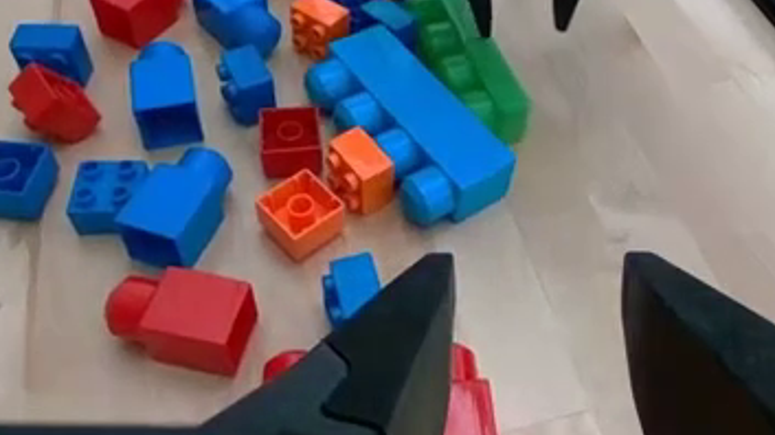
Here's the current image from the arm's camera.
fingertip-to-orange brick at x=317, y=16 distance:
351 mm
the orange block at x=297, y=207 lateral side relative to the gripper:
left
fingertip distance (the blue block at x=5, y=187):
323 mm
